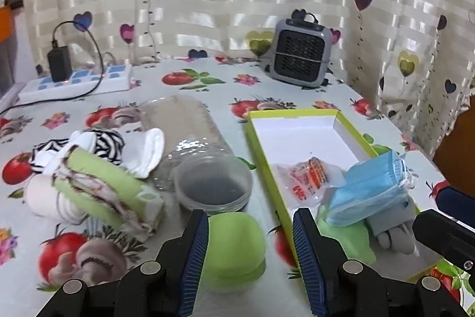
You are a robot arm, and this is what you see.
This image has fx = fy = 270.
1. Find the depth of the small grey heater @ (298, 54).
50.7 cm.
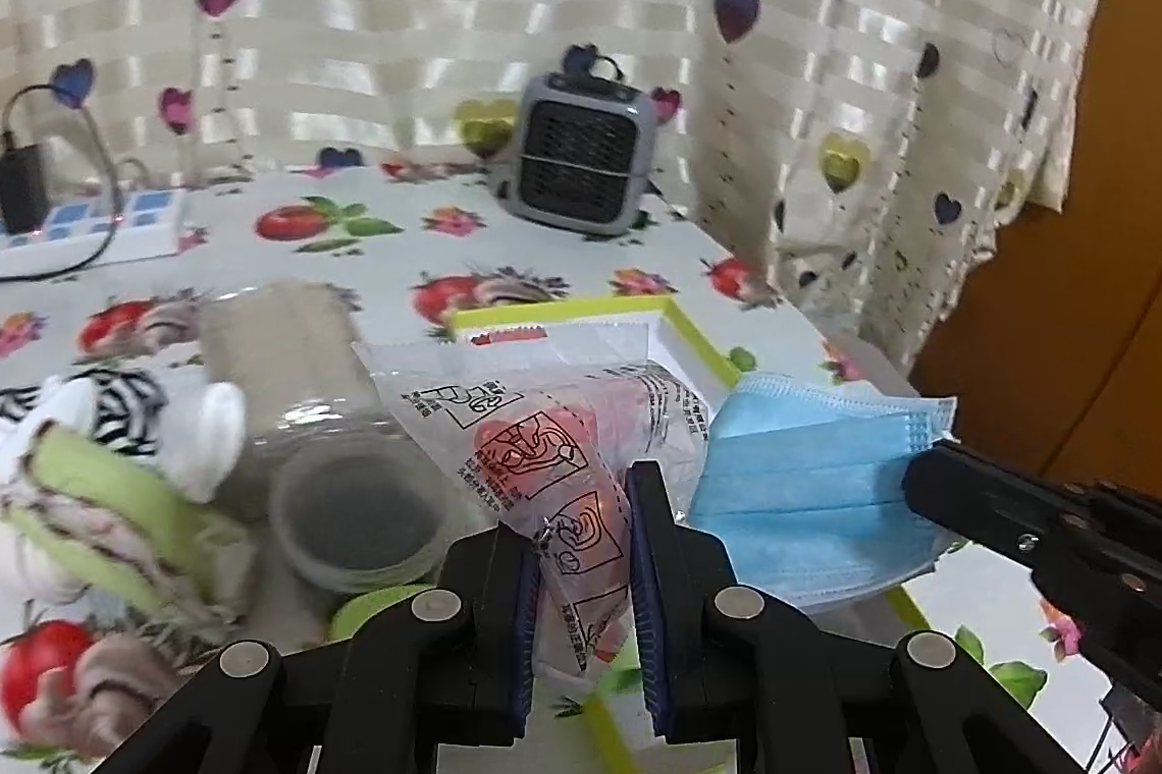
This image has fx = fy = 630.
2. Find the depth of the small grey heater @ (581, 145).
51.0 cm.
